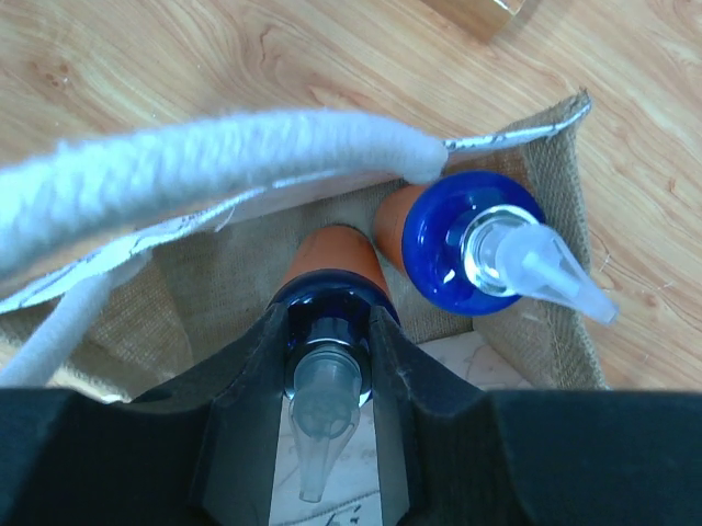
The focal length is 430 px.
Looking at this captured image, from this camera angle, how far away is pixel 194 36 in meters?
0.27

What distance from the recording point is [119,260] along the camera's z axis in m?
0.14

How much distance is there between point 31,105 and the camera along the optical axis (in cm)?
27.5

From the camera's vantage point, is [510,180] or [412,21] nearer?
[510,180]

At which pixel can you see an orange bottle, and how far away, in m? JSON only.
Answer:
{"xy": [335, 263], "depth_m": 0.171}

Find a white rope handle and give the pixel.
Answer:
(219, 153)

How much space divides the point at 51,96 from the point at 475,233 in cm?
28.9

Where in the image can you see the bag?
[177, 296]

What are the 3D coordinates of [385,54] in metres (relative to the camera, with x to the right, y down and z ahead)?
(0.025, -0.136, 0.280)

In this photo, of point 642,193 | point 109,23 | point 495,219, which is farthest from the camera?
point 642,193

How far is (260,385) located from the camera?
0.10 metres

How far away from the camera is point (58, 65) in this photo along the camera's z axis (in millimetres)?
272

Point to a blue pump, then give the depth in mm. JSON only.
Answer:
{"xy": [474, 242], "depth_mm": 131}

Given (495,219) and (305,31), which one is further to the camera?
(305,31)

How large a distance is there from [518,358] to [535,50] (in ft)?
0.68

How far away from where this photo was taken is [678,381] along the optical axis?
1.041ft

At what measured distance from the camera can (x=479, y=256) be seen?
0.417 feet

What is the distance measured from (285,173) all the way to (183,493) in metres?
0.05

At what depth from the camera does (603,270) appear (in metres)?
0.30

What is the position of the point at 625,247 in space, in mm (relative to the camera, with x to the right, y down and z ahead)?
(199, -9, 303)

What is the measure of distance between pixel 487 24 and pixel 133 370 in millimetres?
269
